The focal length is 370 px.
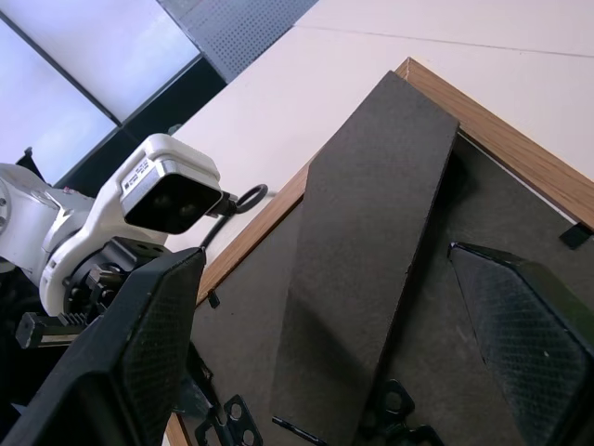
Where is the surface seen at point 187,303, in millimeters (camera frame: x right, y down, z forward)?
(-25, 19, 88)

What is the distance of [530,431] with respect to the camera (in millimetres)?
67

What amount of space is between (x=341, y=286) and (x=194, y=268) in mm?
58

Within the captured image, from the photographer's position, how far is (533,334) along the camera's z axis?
0.223 ft

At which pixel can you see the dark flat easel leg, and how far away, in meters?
[362,261], 0.131 meters

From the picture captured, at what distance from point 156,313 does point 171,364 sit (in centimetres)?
1.4

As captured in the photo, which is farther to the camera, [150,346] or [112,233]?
[112,233]

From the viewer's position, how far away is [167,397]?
0.075m

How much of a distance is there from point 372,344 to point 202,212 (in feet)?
0.382

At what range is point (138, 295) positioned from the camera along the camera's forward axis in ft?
0.226

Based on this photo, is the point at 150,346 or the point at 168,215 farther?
the point at 168,215

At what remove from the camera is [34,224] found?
0.221m

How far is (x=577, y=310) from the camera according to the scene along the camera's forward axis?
0.064 m

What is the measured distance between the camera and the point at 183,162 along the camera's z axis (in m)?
0.182

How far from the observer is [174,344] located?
0.255 feet

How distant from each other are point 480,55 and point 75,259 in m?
0.321

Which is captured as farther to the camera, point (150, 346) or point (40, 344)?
point (40, 344)

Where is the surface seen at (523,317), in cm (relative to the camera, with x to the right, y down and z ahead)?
(4.6, 1.9, 7.2)
